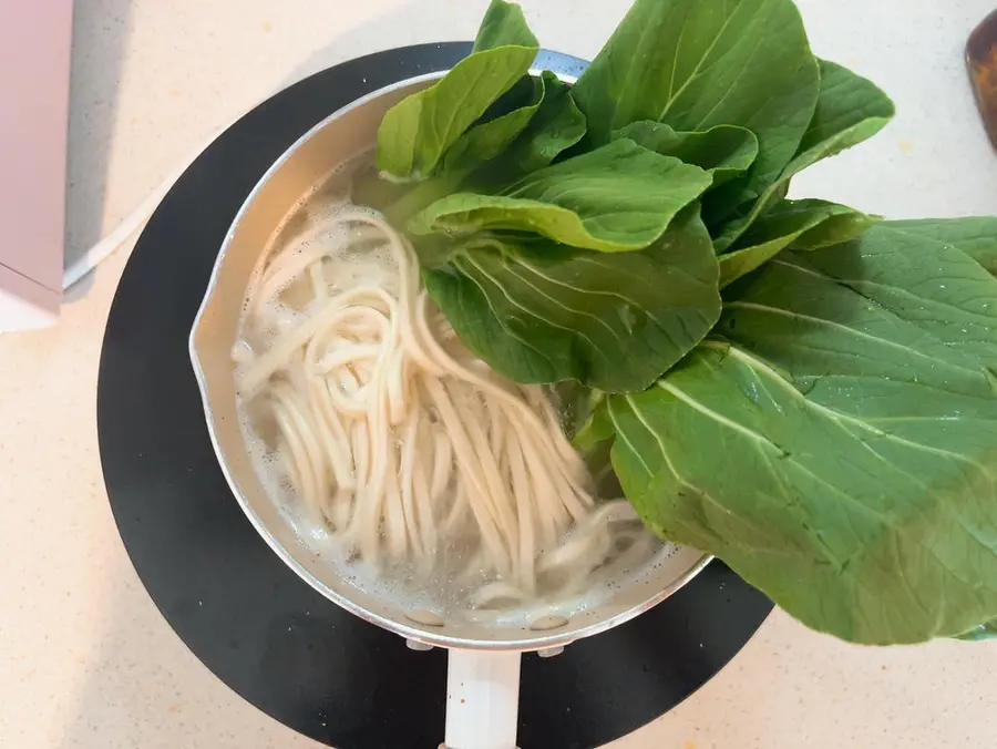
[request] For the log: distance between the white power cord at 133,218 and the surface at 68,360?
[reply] 5.9cm
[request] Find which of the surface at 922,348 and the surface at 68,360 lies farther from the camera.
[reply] the surface at 68,360
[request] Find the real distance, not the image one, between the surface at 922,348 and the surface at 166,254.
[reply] 26.0cm
